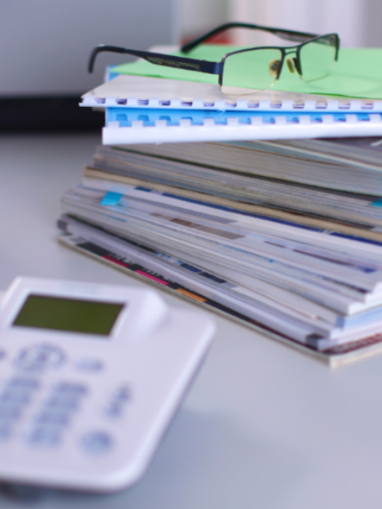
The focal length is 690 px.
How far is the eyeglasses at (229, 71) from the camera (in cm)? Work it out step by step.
Endpoints: (89, 57), (337, 57)
Actual size ≈ 21.8 cm
Apparent size = 337 − 89 = 248 px
Depth = focal length × actual size ÷ apparent size = 690 × 21.8 ÷ 248 = 60.7 cm
